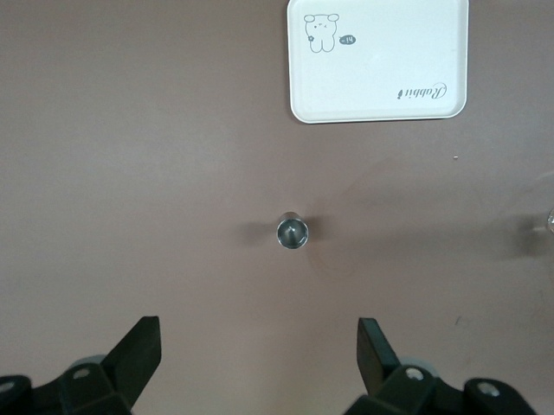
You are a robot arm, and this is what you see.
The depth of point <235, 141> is 0.599m.
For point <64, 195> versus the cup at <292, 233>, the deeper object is point <64, 195>.
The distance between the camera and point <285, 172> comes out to 0.607m.
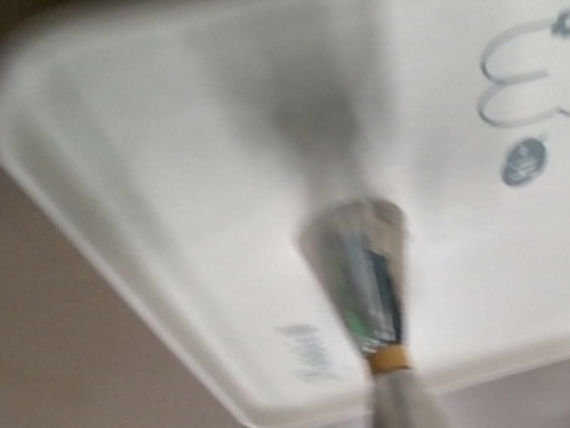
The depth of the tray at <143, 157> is 0.202m.
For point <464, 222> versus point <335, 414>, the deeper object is point <335, 414>.
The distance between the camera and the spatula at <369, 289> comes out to 0.233m.
